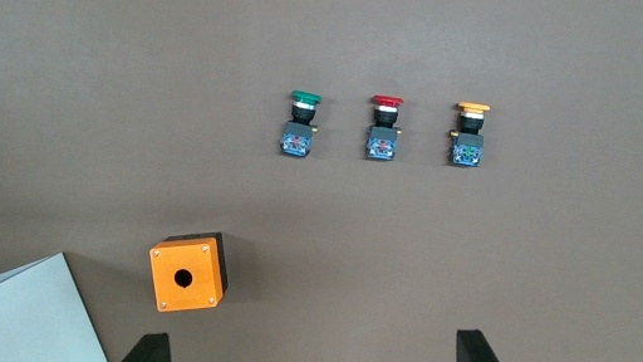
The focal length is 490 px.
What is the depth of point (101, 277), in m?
0.639
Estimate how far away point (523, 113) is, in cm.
62.7
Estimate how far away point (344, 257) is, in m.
0.642
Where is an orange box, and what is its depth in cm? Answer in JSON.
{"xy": [187, 264], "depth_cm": 57.7}
